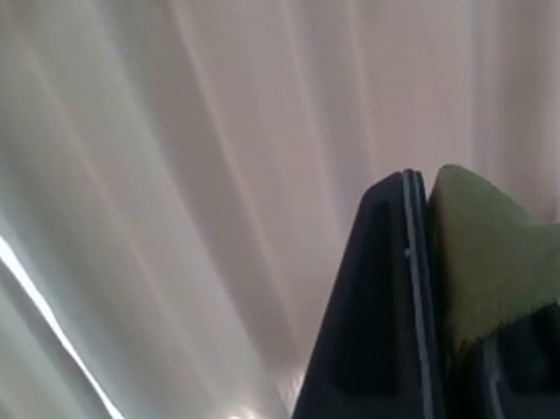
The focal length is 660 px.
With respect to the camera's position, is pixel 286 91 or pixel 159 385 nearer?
pixel 286 91

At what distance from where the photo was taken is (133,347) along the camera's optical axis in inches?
37.25

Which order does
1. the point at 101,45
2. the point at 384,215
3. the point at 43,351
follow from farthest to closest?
the point at 43,351
the point at 101,45
the point at 384,215

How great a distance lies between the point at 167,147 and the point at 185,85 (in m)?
0.073

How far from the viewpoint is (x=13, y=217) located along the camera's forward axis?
2.529 ft

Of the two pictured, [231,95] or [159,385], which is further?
[159,385]

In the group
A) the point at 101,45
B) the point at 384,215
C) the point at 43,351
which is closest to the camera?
the point at 384,215

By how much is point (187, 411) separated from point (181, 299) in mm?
246

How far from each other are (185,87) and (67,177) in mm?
170

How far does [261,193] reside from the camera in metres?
0.872

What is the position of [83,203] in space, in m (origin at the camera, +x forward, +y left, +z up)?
(0.809, 0.228, 0.006)

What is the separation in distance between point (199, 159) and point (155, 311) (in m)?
0.246

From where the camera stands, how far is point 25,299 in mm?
833

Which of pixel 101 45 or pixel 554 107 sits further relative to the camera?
pixel 554 107

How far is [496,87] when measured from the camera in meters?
0.888

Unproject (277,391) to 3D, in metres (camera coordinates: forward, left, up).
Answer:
(1.104, 0.002, -0.309)

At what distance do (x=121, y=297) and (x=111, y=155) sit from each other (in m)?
0.216

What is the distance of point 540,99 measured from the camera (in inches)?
36.50

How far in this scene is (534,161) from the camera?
3.258 feet

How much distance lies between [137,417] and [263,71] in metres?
0.564

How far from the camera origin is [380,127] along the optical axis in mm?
875

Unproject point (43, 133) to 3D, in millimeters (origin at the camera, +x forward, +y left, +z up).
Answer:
(749, 252, 82)

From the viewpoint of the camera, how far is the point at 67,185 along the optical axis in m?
0.790
